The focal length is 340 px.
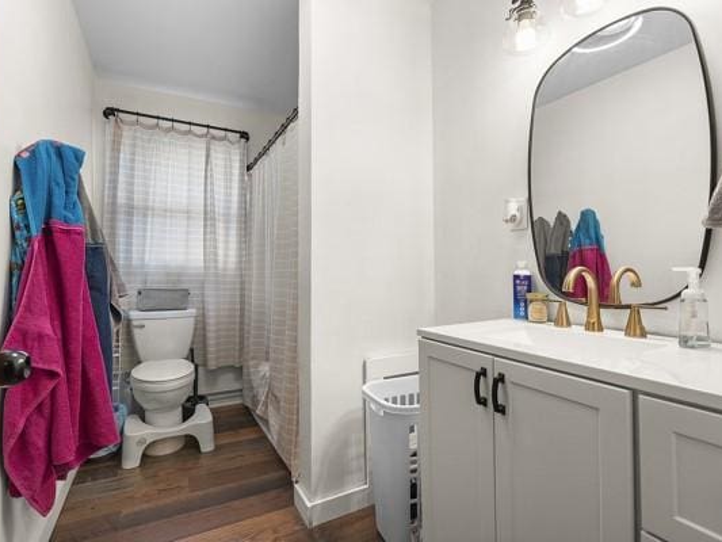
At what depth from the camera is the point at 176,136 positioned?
2621 mm

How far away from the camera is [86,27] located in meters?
2.00

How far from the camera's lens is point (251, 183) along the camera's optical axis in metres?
2.78

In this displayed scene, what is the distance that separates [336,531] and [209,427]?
1.06 meters

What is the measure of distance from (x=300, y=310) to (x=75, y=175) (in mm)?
979

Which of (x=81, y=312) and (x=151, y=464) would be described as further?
(x=151, y=464)

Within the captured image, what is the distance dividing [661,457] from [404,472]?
0.90m

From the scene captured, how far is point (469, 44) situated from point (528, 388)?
1.51 m

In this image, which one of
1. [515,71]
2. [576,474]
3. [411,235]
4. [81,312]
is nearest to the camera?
[576,474]

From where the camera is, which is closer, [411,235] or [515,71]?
[515,71]

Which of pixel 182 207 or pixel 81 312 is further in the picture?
pixel 182 207

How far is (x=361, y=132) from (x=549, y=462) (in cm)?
141

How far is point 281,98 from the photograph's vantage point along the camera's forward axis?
9.28 feet

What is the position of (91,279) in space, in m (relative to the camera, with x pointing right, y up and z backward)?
(-1.07, -0.04, -1.28)

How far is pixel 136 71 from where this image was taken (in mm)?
2414

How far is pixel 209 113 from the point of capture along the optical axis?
2822mm

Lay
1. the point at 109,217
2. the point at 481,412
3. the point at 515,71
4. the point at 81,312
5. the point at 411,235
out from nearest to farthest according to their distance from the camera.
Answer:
the point at 481,412 → the point at 81,312 → the point at 515,71 → the point at 411,235 → the point at 109,217

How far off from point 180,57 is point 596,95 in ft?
8.21

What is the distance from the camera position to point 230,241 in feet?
9.14

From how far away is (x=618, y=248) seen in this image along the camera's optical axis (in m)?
1.08

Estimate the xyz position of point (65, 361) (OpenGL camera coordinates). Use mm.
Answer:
(-961, -293, -1045)

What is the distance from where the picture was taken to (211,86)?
2.63 m

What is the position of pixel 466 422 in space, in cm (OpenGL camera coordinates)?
(28, -40, -91)
